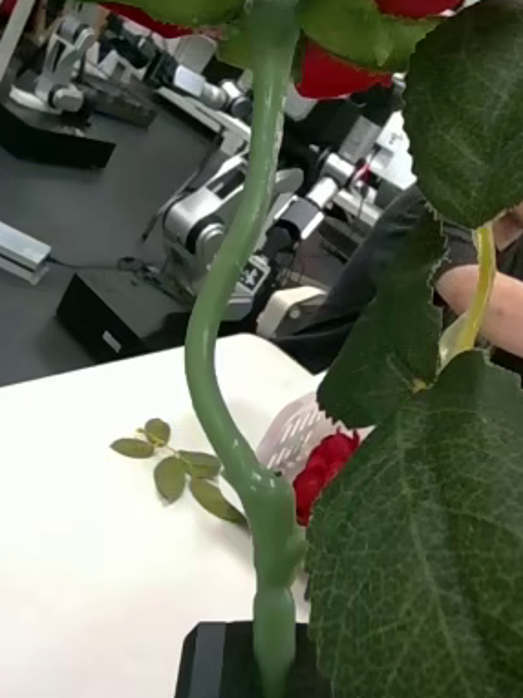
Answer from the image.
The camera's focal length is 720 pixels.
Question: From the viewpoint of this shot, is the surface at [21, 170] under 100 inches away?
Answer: No

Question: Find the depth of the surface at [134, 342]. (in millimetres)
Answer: ~2239 millimetres

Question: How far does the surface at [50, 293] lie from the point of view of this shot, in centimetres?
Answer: ~256.1 centimetres

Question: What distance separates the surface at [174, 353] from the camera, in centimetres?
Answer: ~94.7 centimetres

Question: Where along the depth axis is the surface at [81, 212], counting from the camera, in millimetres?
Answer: ~3386 millimetres

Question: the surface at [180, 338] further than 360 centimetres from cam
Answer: No

